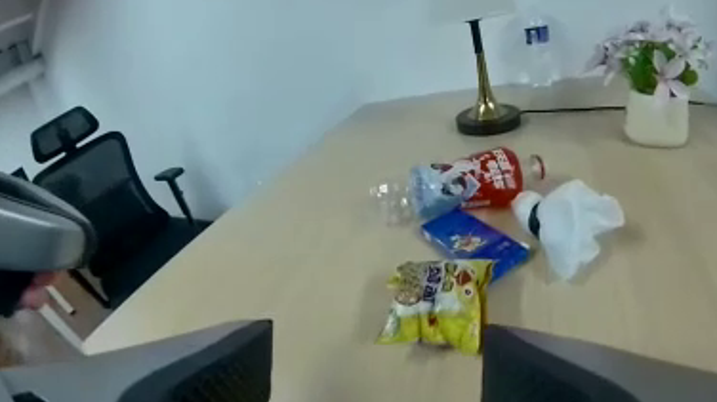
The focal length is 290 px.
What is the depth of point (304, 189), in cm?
51.7
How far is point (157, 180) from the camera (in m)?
1.131
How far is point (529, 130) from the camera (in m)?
0.485
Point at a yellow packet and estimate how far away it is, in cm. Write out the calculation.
Location: (435, 303)
Edge pixels: (393, 297), (486, 308)
Size in pixels = sqrt((486 - 393)^2 + (308 - 297)^2) = 94 px
Actual size: about 6.5 cm
Depth = focal length * actual size / size in pixels = 290 * 6.5 / 94 = 20.1 cm
